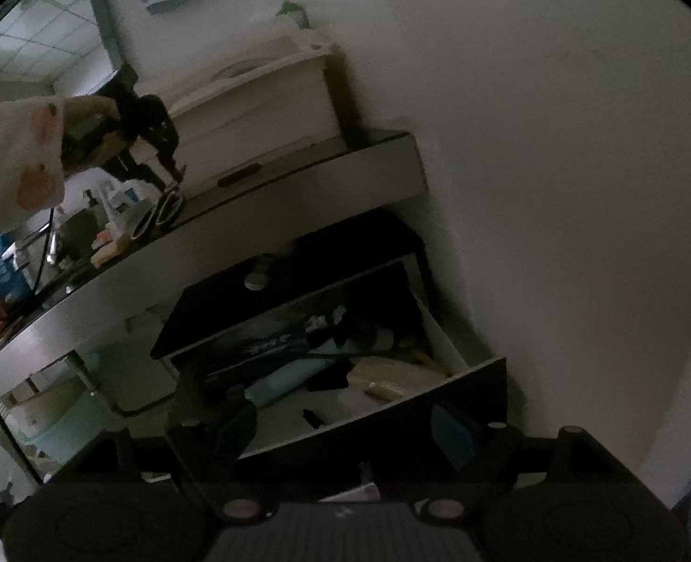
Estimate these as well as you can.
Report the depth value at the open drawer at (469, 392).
10.7 in

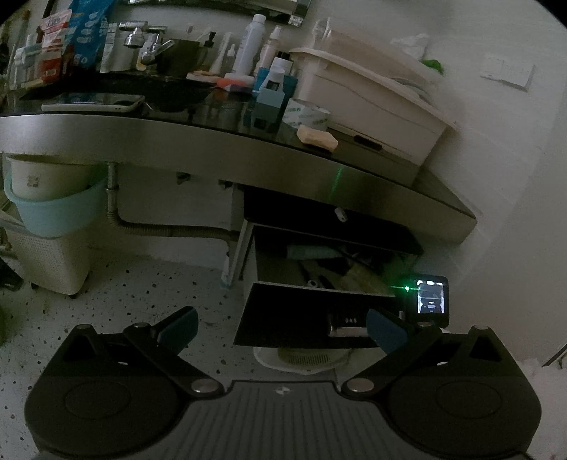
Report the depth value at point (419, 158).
23.3 in

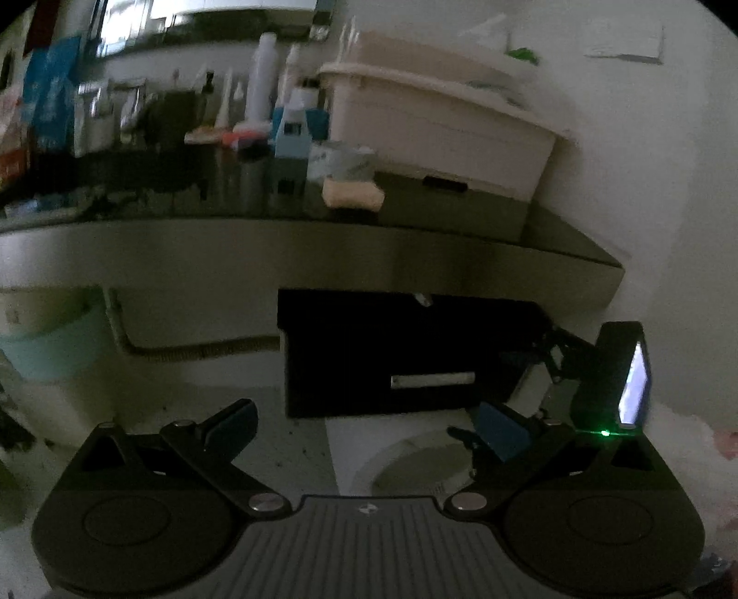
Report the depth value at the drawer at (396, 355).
19.4 in

